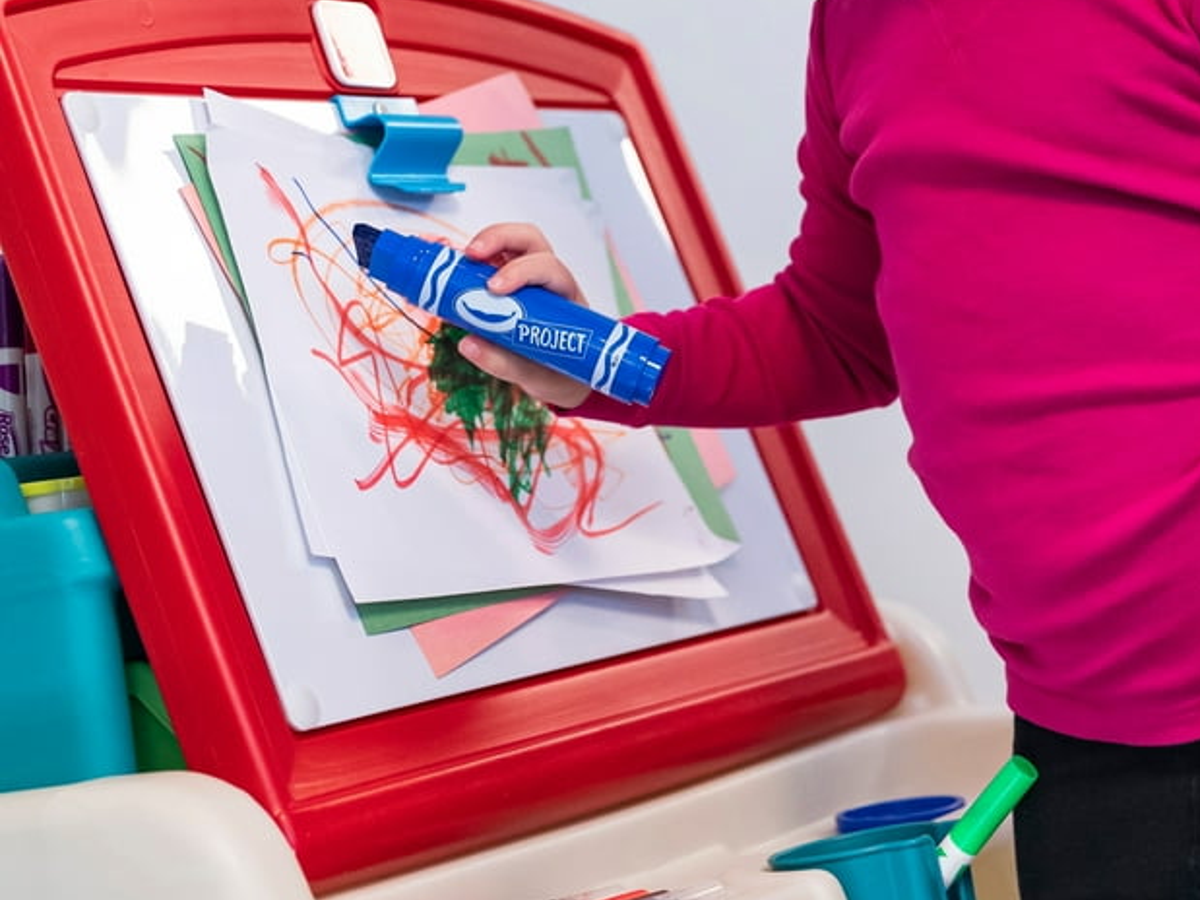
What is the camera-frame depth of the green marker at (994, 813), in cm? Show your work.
Opposite edges: (1029, 761), (940, 872)
Actual size across the line of sight ≈ 4.9 cm
Size in pixels = √((1029 − 940)² + (872 − 761)²) = 142 px
Focal length ≈ 1990 px
Distance = focal length × actual size / size in pixels = 1990 × 4.9 / 142 = 68.7 cm
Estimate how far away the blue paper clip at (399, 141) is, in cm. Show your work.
Opposite edges: (343, 130), (464, 130)
Actual size across the line of sight ≈ 4.9 cm
Size in pixels = 464 − 343 = 121 px
Distance = focal length × actual size / size in pixels = 1990 × 4.9 / 121 = 80.6 cm
